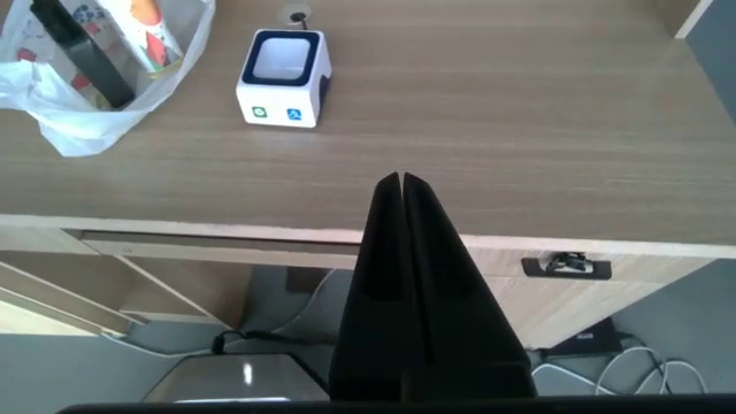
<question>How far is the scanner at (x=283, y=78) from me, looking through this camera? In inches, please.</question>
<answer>Approx. 18.0 inches</answer>
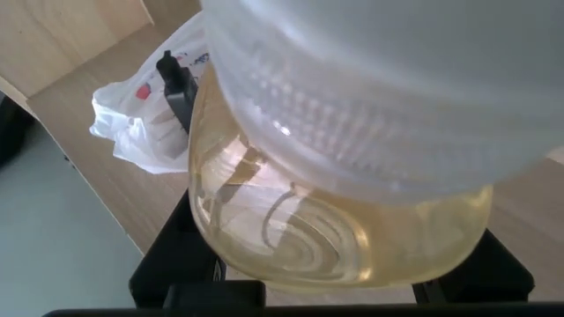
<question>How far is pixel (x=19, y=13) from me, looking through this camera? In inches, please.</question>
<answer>Approx. 21.2 inches</answer>
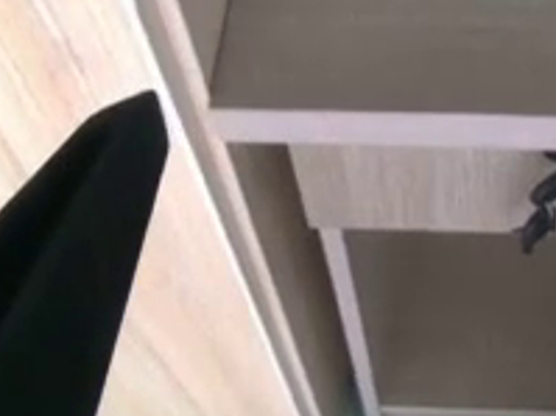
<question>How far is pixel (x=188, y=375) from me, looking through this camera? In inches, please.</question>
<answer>Approx. 29.2 inches</answer>
